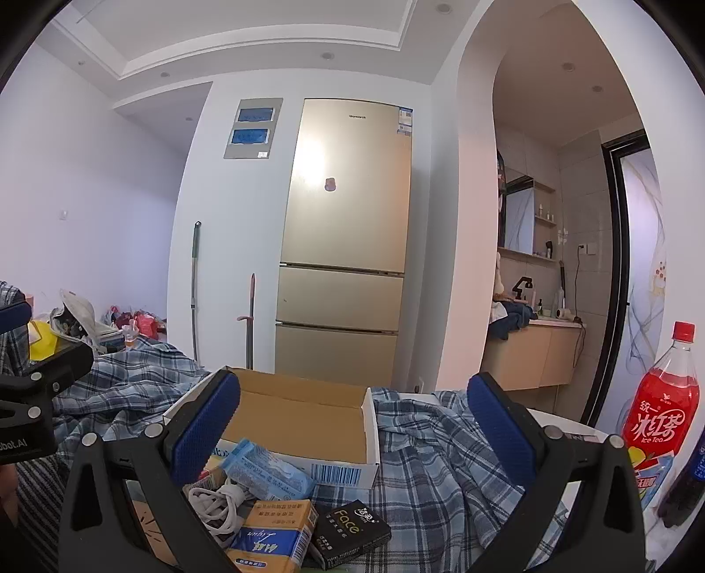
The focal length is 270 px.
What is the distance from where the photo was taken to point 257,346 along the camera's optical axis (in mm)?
1617

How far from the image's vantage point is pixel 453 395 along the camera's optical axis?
45.2 centimetres

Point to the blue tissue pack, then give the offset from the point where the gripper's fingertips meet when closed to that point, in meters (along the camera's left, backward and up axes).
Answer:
(265,470), offset (0.077, -0.064, -0.118)

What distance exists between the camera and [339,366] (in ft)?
3.70

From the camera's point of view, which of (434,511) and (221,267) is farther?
(221,267)

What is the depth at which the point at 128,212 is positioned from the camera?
2.16 meters

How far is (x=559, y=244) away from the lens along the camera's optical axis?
1.64 meters

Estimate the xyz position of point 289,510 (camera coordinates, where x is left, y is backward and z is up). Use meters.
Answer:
(0.046, -0.150, -0.161)

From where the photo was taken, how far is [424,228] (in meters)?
1.63

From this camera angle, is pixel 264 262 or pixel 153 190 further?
pixel 153 190

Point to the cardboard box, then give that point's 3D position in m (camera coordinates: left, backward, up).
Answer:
(304, 418), at (0.068, -0.355, -0.178)

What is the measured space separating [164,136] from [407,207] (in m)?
3.20

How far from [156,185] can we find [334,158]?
282.9 cm

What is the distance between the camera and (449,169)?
1290 mm

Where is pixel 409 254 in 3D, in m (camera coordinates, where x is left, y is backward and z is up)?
(-0.356, -1.638, 0.248)

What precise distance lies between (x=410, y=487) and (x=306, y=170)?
113.9 centimetres

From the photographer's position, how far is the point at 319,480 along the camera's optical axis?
0.738ft

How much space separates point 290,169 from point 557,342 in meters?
1.95

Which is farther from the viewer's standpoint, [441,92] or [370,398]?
[441,92]
